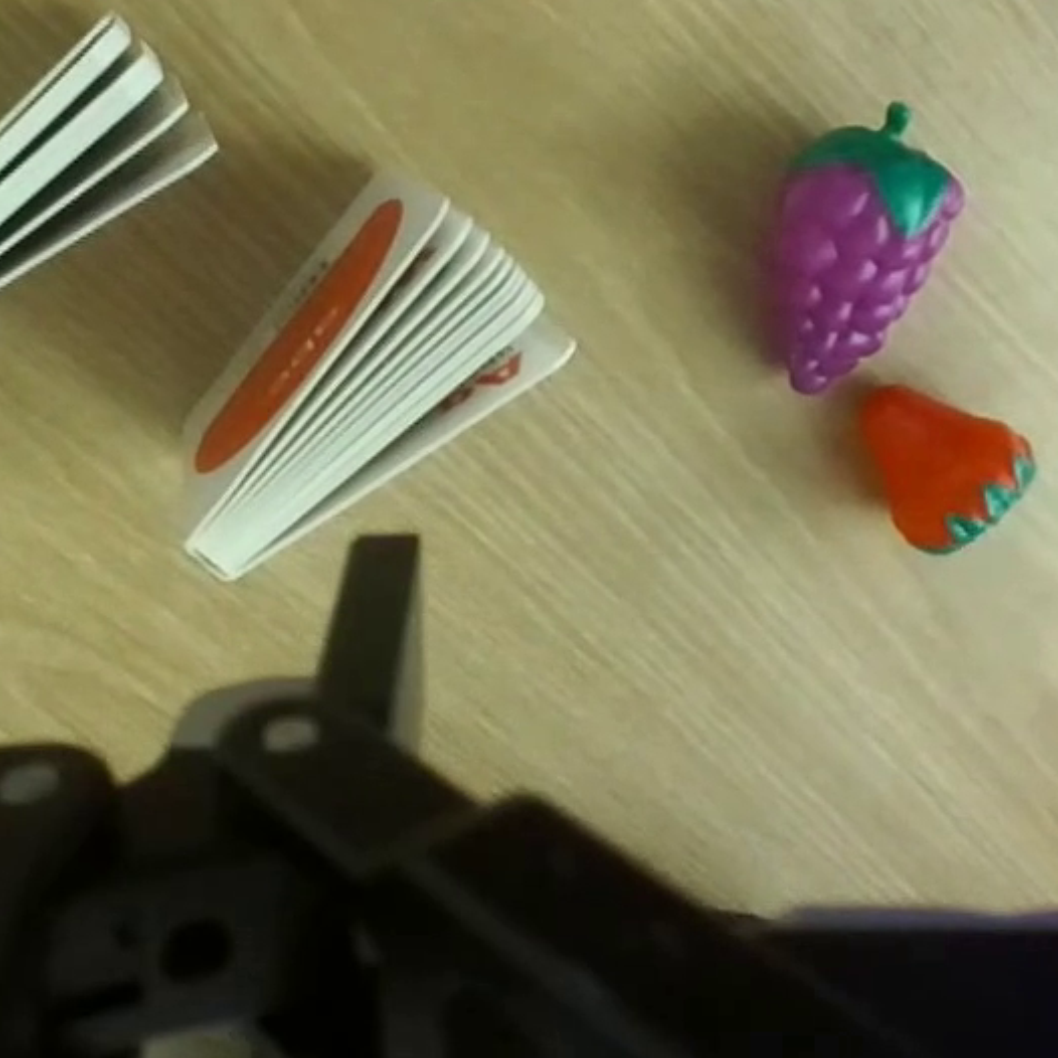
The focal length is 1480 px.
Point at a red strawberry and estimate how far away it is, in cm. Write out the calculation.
Location: (938, 465)
Edge pixels: (856, 445), (1015, 508)
Span in the image = √((1015 − 856)² + (508 − 445)²) = 171 px
Real span ≈ 5.2 cm
Distance from the camera = focal length × real span / span in the image = 1480 × 5.2 / 171 = 45.0 cm
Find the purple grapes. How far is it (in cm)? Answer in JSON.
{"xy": [855, 260], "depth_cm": 39.2}
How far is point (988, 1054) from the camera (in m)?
0.083
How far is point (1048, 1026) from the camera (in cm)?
8.7
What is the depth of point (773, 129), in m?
0.420
